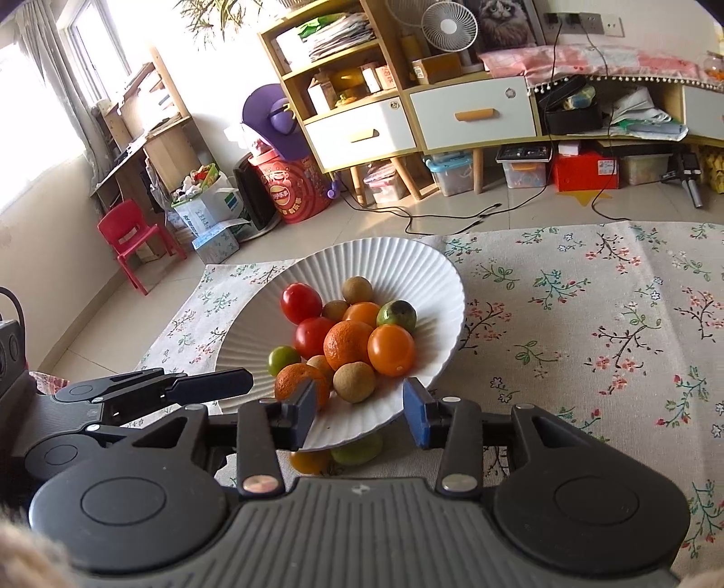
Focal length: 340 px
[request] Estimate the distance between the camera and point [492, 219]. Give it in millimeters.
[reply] ~933 millimeters
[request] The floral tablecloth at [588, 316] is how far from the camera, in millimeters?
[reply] ~210 millimeters
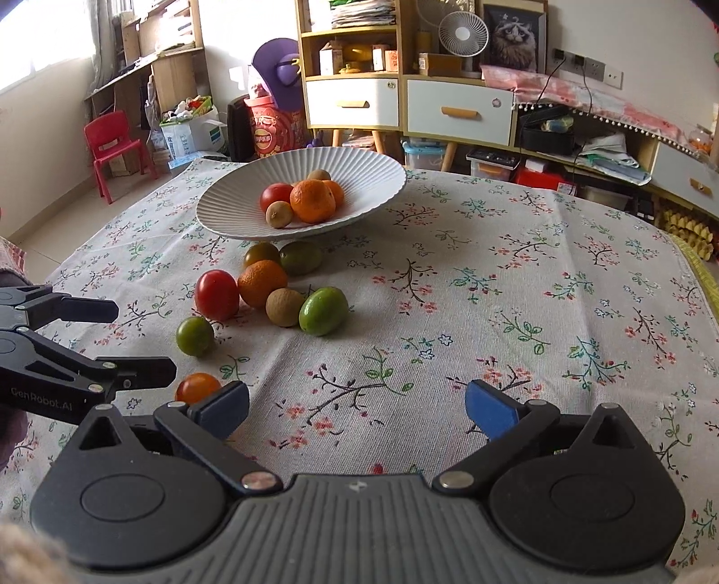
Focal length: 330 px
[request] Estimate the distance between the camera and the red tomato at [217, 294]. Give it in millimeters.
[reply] ~218 millimeters
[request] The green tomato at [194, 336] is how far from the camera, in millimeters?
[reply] ~201 millimeters
